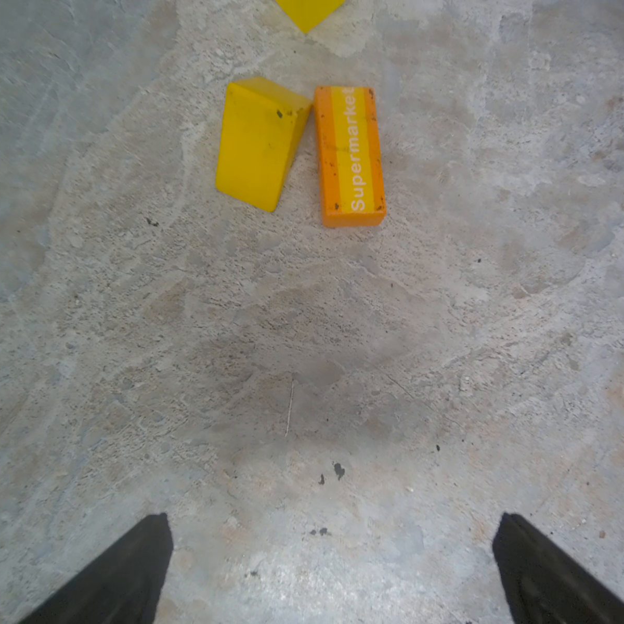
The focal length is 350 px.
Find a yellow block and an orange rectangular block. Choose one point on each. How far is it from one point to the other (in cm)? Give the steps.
Yellow block: pixel (265, 115), depth ≈ 14.2 cm
Orange rectangular block: pixel (352, 185), depth ≈ 15.8 cm
Gap across the image ≈ 4.1 cm
Depth gap = 15.8 - 14.2 = 1.6 cm
Straight-line distance = √(gap across the image² + depth gap²) = √(4.1² + 1.6²) = 4.4 cm
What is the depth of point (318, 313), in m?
0.166
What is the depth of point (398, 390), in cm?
16.9
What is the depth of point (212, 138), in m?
0.166
